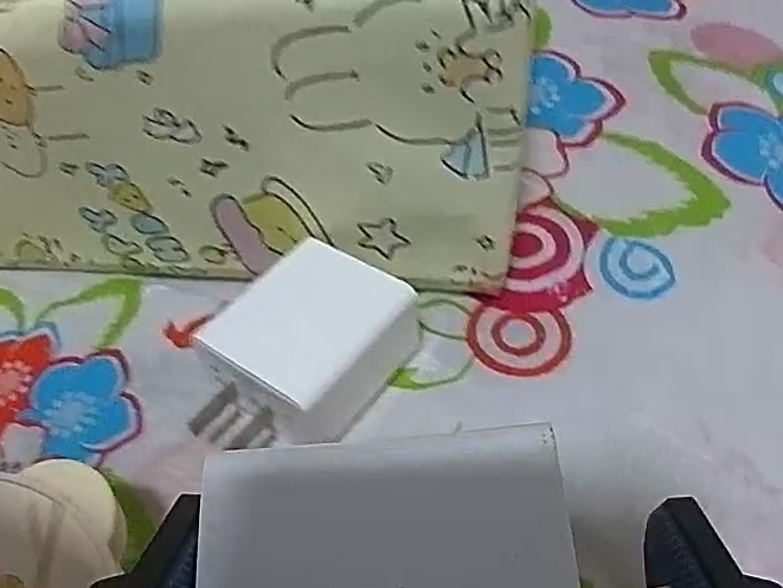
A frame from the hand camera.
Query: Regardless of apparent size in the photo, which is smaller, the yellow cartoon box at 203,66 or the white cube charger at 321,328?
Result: the white cube charger
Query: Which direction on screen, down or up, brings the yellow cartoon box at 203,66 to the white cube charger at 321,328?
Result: down
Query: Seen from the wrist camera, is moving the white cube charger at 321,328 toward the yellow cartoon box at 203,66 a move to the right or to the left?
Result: left
